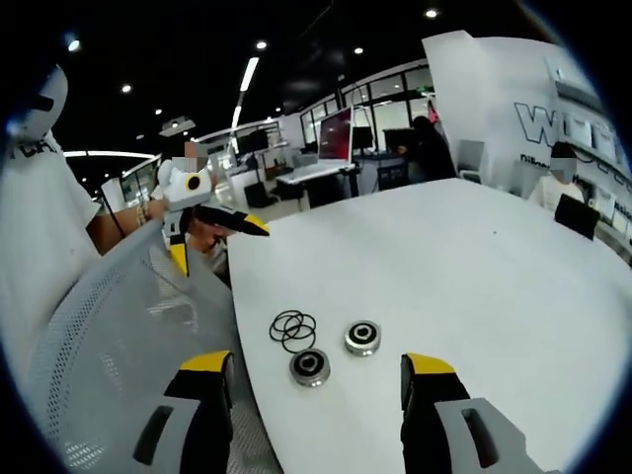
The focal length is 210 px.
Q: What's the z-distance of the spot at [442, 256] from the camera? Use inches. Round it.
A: That's 14 inches.
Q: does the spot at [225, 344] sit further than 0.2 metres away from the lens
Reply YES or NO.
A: YES
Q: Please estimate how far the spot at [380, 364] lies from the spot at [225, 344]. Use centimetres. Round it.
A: I get 21 centimetres.
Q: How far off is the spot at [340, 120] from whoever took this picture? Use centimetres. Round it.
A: That's 72 centimetres.
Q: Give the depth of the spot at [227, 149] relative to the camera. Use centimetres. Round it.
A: It's 438 centimetres away.
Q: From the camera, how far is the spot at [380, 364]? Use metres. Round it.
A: 0.19 metres, roughly.
